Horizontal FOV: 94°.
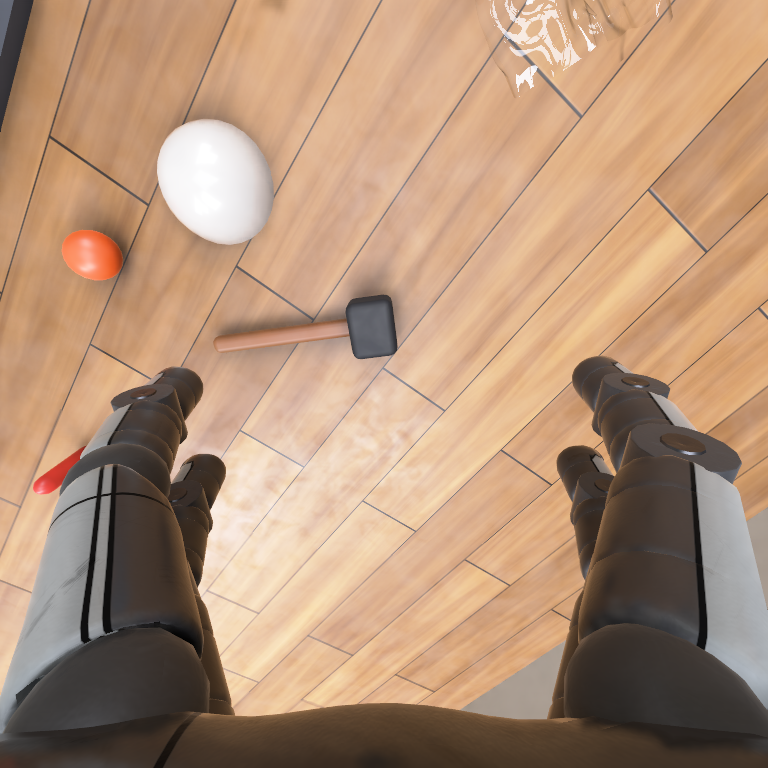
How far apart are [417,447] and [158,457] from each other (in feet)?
1.213

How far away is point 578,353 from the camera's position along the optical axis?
1.260ft

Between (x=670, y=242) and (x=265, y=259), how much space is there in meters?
0.391

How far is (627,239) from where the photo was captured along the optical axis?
1.109 feet

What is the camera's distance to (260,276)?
35.3 cm

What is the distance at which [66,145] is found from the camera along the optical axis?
0.310 meters

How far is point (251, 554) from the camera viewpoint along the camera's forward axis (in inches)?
19.96

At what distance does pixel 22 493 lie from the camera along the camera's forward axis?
46.5 cm

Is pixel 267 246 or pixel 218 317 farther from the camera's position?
pixel 218 317

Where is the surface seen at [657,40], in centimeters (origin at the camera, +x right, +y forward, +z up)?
(21.6, 28.0, 27.2)

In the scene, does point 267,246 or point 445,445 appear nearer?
point 267,246

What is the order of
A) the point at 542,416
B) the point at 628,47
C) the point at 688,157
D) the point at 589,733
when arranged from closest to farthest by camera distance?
the point at 589,733 → the point at 628,47 → the point at 688,157 → the point at 542,416

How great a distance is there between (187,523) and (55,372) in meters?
0.425

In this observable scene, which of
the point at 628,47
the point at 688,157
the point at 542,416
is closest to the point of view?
the point at 628,47

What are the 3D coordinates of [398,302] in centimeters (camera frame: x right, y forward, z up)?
(1.5, 36.3, 8.4)

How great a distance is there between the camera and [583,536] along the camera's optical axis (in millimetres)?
103

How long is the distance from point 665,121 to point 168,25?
1.355ft

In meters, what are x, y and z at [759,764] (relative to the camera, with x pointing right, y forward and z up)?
(0.027, 0.026, -0.028)

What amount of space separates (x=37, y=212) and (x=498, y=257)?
1.435 ft

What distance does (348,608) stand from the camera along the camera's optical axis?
553mm

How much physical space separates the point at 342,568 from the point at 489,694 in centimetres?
145.9

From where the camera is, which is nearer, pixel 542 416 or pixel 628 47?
pixel 628 47

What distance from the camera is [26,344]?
0.383 m
